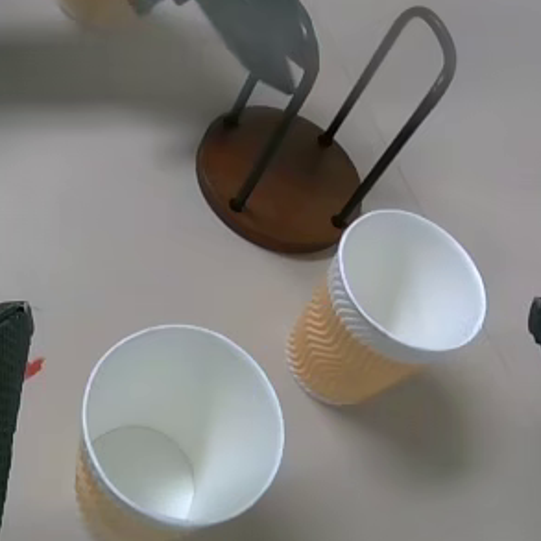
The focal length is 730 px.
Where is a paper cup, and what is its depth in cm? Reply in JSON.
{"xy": [183, 427], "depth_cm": 32.3}
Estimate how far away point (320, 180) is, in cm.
45.0
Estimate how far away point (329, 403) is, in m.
0.373
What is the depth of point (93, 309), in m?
0.360
